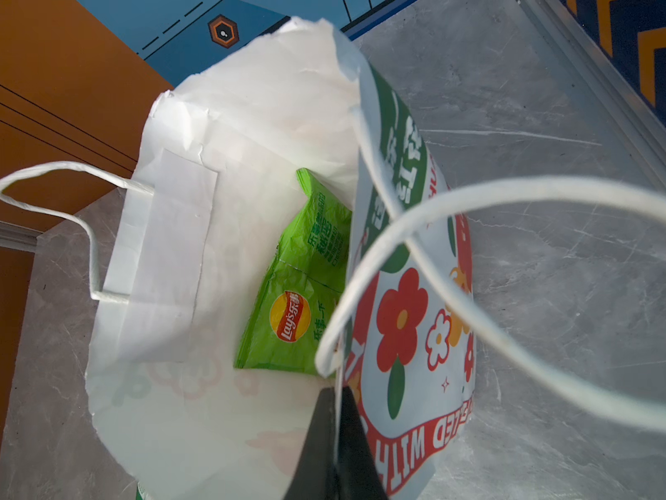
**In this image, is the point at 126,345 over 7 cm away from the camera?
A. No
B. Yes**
B

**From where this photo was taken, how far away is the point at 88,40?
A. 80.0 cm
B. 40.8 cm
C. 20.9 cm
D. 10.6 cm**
B

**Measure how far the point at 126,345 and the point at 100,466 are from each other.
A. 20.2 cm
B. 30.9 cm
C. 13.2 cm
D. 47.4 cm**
D

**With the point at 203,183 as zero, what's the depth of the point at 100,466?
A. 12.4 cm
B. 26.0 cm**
B

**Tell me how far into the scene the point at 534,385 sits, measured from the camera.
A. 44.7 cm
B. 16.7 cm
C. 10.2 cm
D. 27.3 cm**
D

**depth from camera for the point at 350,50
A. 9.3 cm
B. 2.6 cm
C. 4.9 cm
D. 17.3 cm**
A

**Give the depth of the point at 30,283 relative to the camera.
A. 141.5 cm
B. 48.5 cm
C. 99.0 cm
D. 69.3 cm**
D

